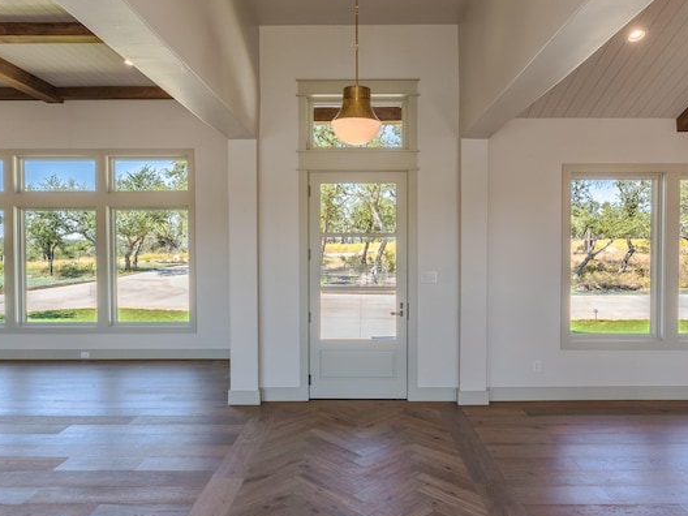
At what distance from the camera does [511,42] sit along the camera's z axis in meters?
2.98

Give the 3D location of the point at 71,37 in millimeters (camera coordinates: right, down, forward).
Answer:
(-2603, -2109, 4503)

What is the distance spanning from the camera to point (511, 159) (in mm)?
4681

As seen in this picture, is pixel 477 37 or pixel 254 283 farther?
pixel 254 283

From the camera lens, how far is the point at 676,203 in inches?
186

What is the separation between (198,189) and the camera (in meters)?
6.54

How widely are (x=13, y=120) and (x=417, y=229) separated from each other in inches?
229

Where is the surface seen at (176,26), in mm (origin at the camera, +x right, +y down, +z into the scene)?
(-916, -1268, 2567)

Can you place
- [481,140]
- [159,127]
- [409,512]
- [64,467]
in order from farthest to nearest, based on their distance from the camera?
[159,127], [481,140], [64,467], [409,512]

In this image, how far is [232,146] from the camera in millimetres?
4592

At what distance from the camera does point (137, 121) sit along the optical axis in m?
6.48

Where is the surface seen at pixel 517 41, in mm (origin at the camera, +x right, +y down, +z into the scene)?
(1082, -1347, 2838)

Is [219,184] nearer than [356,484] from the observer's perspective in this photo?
No

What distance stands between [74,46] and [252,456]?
4.62 m

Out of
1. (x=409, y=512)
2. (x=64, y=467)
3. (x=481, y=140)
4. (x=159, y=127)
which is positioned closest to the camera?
(x=409, y=512)

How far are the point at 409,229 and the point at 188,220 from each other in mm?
3475

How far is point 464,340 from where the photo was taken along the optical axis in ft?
15.1

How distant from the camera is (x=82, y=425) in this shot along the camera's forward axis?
4.19m

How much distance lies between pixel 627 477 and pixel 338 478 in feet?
6.56

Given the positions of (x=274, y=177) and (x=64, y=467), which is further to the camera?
(x=274, y=177)

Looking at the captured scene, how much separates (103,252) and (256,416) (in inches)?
150

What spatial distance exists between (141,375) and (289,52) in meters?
4.15

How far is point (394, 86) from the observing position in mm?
4674
